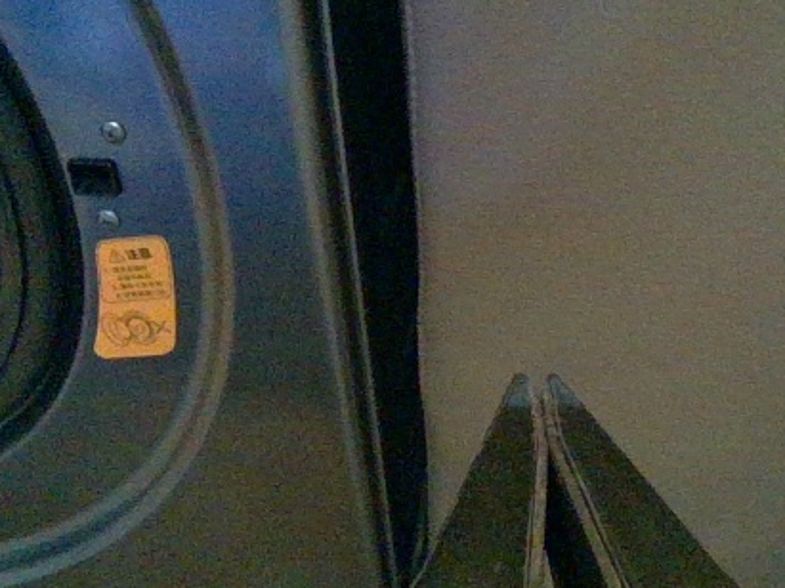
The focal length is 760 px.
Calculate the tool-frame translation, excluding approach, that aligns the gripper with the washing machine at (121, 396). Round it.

left by 15 centimetres, then down by 16 centimetres

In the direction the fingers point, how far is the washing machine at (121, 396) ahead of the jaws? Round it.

about 17 centimetres

